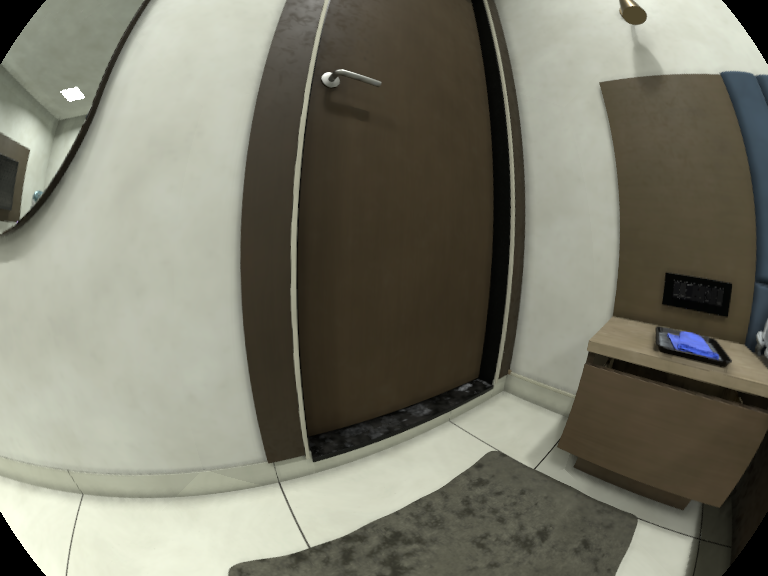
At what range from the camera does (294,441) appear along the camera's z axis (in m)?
0.532

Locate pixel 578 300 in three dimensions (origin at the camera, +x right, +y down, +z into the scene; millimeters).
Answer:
(689, 44, 775)

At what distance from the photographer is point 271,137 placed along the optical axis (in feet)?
1.390

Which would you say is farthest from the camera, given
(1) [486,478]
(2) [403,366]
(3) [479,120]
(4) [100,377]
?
(3) [479,120]

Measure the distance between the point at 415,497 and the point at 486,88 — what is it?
1467 millimetres

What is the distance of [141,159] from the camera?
302mm

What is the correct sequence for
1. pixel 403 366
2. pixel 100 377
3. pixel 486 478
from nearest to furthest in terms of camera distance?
pixel 100 377, pixel 486 478, pixel 403 366

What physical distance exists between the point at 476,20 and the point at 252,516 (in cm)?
205.6

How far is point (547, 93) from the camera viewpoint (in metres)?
0.741

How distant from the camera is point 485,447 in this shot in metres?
0.692

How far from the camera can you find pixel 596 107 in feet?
1.940

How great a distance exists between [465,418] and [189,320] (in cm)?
90.0

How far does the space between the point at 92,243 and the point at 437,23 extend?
1.305 m

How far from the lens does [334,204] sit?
1.997 feet

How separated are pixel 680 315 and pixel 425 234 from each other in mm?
869

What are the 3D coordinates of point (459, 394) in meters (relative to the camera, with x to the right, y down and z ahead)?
(0.283, 0.399, 0.923)

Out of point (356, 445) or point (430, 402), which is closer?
point (356, 445)

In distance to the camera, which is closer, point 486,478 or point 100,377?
point 100,377

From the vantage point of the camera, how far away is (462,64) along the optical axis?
782 millimetres

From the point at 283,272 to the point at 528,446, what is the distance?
2.832 feet

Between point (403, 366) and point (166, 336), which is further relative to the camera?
point (403, 366)

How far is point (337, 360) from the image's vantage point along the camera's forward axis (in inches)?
26.37

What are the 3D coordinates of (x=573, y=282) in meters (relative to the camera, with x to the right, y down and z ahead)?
(0.676, -0.020, 0.790)
